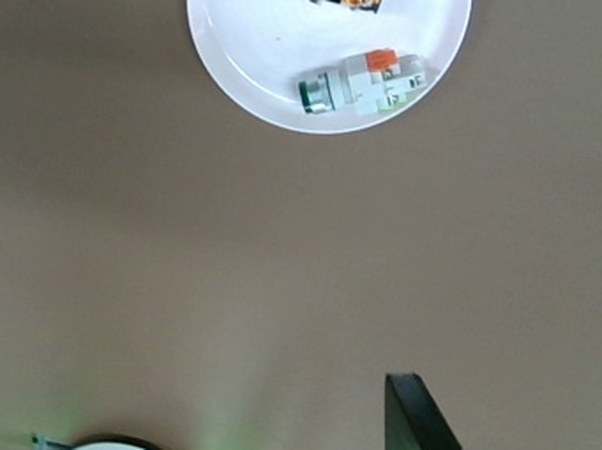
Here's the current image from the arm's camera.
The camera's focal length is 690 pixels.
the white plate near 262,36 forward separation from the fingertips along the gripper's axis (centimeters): 32.6
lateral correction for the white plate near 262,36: right
